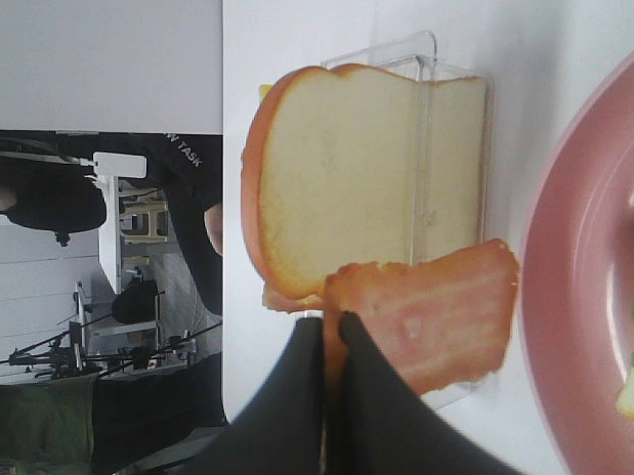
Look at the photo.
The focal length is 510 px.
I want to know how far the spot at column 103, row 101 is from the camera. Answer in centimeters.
It's 61.8 centimeters away.
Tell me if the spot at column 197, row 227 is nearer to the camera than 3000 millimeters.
yes
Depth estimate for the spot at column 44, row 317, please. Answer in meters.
Somewhere near 3.136 meters.
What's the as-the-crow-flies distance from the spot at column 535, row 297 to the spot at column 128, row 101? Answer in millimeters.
Straight line: 560 millimeters.
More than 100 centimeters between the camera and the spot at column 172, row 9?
no
